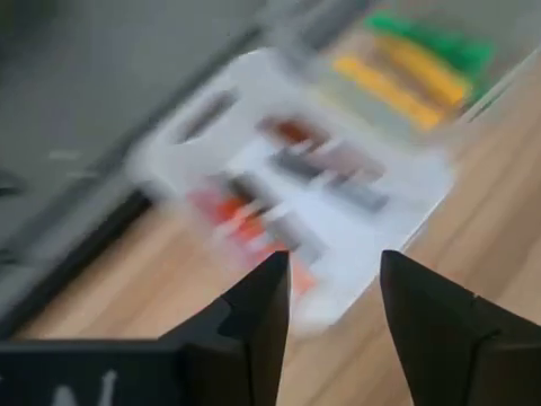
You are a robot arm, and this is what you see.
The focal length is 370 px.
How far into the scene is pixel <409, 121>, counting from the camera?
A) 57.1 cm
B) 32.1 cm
B
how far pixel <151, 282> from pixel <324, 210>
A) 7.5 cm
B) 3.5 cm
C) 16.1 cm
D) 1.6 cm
C
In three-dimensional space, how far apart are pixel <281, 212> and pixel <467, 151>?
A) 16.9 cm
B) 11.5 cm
A
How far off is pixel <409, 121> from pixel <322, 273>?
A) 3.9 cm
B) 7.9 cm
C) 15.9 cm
C
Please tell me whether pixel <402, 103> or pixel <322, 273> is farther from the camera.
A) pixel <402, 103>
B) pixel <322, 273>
A
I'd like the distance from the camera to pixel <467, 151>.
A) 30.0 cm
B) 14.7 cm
A
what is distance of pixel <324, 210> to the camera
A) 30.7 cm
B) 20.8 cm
A
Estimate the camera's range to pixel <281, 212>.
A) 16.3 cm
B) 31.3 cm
B
